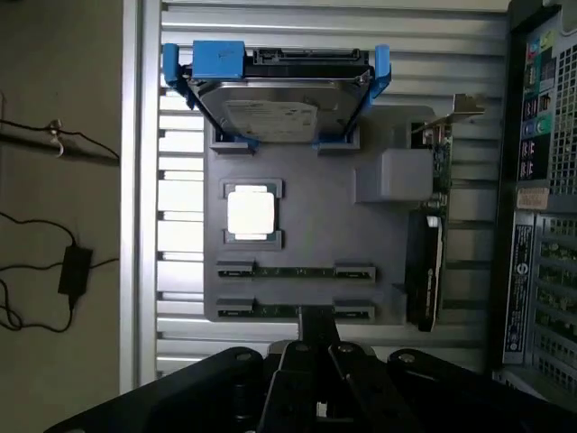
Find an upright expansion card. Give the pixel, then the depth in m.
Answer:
(424, 262), 0.267 m

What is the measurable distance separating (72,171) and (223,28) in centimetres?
107.9

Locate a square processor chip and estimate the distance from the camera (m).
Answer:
(251, 214), 0.324 m

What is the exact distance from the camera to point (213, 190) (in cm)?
33.8

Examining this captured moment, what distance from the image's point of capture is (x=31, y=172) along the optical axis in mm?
1192

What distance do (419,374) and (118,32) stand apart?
1.403 metres

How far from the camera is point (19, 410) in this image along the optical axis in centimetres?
123.9

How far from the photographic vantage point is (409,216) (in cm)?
30.7

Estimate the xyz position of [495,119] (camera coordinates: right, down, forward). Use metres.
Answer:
(0.198, -0.097, 0.336)

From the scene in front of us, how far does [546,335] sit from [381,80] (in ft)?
0.888

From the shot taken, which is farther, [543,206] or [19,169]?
[19,169]

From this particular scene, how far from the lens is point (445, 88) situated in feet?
1.102

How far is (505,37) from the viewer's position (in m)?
0.331

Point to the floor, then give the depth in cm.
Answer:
[54,379], 122.5 cm

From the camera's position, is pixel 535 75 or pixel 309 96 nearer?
pixel 309 96

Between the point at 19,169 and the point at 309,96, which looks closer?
the point at 309,96

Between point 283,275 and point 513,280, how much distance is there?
0.213 metres

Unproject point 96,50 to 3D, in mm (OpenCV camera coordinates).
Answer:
(-640, -572, 1177)

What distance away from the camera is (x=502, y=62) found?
1.091 feet

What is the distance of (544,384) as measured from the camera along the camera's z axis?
294 millimetres

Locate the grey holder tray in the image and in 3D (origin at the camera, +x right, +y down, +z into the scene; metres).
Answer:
(379, 244), at (0.086, 0.023, 0.336)
